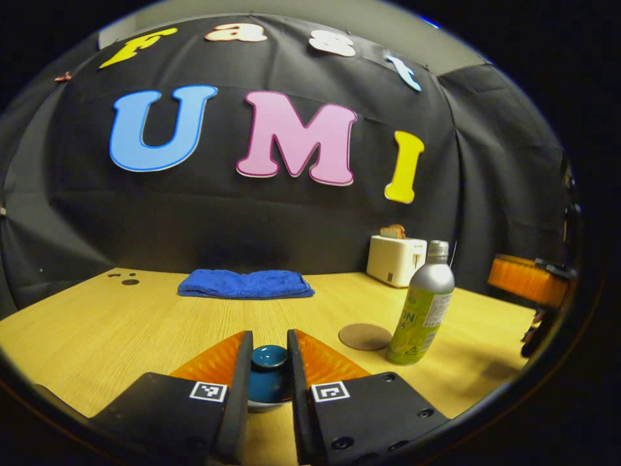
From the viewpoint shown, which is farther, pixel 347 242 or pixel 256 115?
pixel 347 242

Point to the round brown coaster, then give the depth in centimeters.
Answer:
(365, 336), 28.5 centimeters

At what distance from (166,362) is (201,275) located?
0.354 metres

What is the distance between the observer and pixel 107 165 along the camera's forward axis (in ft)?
1.110

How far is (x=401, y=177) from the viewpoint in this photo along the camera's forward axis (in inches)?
26.65

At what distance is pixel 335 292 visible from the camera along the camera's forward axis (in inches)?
20.21

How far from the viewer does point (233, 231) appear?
0.543m

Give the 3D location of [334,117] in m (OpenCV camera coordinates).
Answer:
(0.099, -0.425, 0.574)

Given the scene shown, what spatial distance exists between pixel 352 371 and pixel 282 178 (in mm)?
552

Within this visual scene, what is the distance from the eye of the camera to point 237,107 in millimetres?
474

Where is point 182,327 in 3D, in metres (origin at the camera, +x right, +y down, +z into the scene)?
(-0.196, 0.176, 0.248)

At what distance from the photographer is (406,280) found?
1.815 feet

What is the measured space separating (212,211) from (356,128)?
1.820ft

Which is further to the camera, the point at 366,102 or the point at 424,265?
the point at 366,102

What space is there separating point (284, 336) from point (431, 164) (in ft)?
2.833

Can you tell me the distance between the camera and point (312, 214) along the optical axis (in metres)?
0.607

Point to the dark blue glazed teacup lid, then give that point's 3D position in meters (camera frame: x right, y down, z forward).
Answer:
(268, 356), at (-0.020, 0.082, 0.098)

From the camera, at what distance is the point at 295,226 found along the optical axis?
0.598 meters

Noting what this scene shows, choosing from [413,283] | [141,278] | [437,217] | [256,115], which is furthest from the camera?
[437,217]
